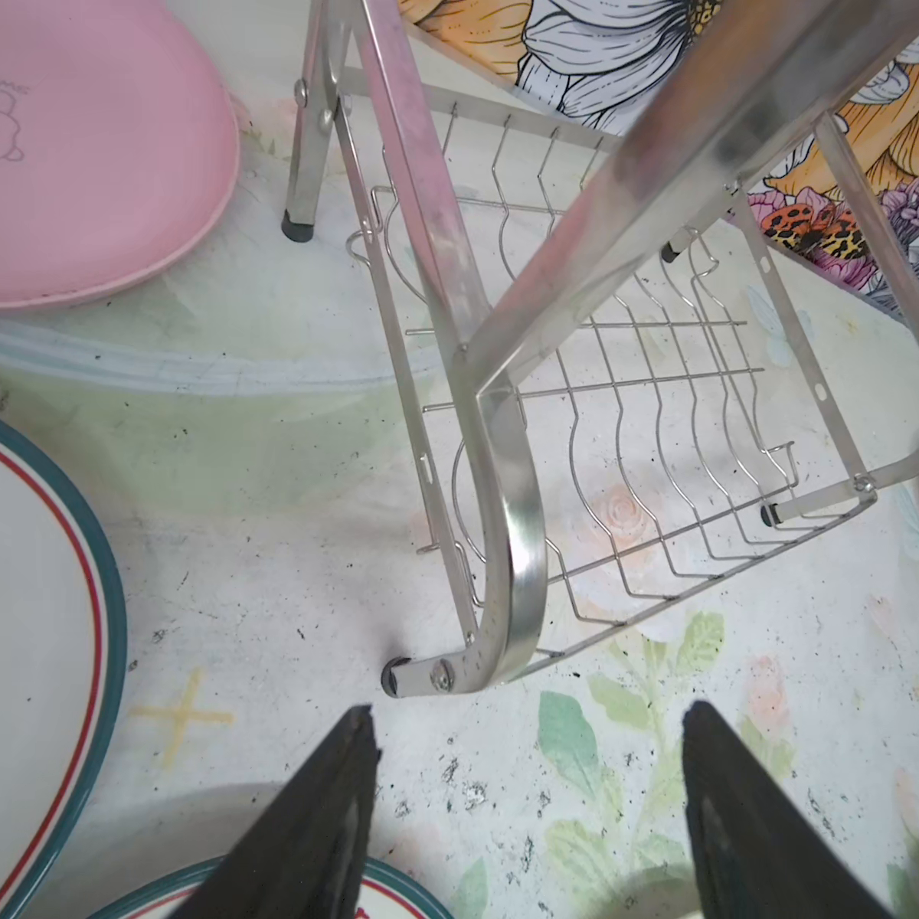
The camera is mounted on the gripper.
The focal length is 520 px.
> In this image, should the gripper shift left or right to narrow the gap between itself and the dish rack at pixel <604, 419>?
Right.
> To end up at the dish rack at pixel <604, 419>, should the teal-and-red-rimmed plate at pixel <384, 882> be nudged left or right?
Right.
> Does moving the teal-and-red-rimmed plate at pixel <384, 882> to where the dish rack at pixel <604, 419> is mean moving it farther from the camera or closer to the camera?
Farther.
